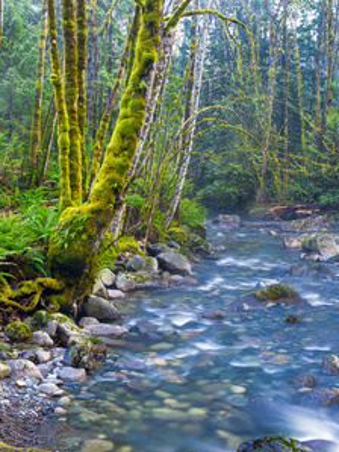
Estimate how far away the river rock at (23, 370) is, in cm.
376.5
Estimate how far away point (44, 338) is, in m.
4.445
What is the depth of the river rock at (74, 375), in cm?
388.5
